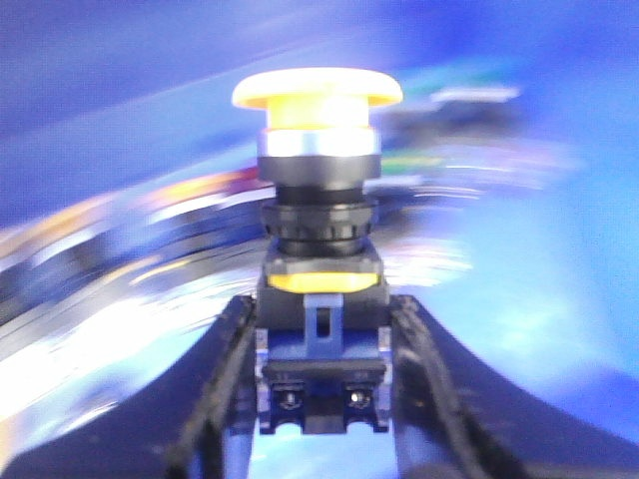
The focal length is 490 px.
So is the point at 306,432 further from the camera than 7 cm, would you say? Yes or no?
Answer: yes
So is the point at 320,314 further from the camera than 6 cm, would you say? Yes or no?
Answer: yes
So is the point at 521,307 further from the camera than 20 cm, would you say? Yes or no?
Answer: yes
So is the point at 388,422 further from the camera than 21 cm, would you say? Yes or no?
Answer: no
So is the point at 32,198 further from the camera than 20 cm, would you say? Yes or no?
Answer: yes
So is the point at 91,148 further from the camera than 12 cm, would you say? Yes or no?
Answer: yes
